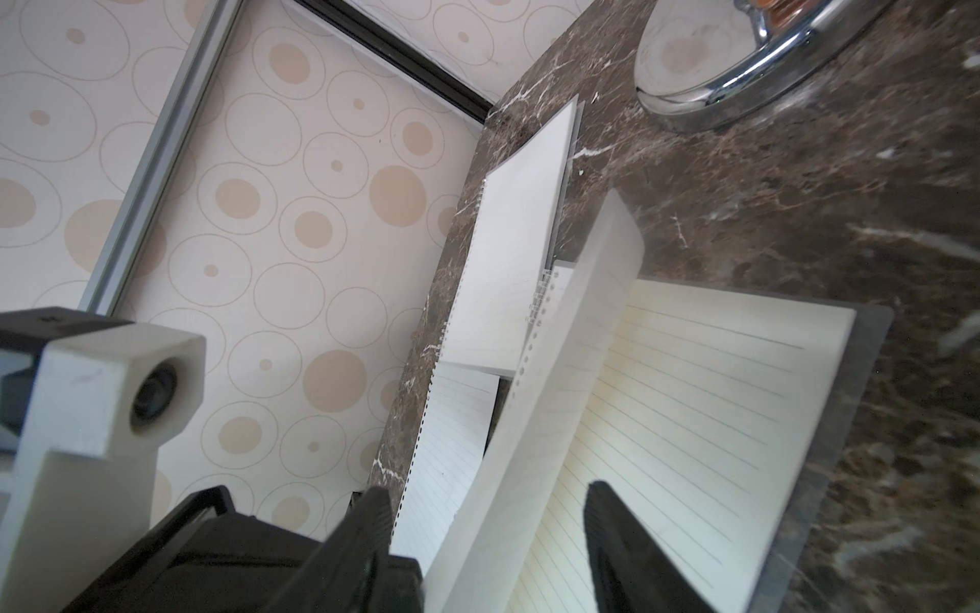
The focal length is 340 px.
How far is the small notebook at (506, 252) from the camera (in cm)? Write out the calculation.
True span ≈ 25.5 cm
Endpoints: (476, 368), (538, 131)
Apparent span = √((538 − 476)² + (368 − 131)²) = 245 px
Distance from the camera = focal length × true span / apparent span = 340 × 25.5 / 245 = 35.4 cm
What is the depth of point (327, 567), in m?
0.07
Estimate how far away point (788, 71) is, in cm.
15.8
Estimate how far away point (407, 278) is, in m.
0.66
